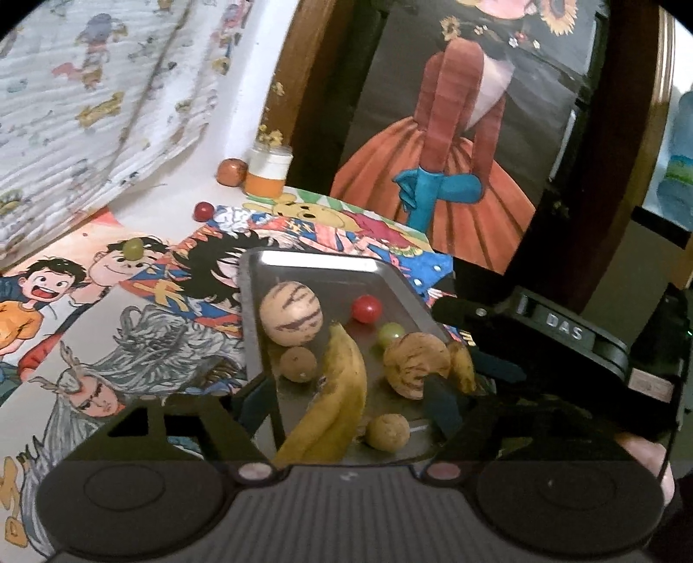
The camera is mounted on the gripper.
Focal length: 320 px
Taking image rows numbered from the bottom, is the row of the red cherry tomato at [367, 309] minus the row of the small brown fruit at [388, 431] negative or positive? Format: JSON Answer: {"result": "positive"}
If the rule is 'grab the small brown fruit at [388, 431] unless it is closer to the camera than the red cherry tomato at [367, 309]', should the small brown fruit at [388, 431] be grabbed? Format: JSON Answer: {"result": "no"}
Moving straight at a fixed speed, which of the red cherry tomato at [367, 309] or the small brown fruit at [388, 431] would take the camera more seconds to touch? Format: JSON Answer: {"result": "the red cherry tomato"}
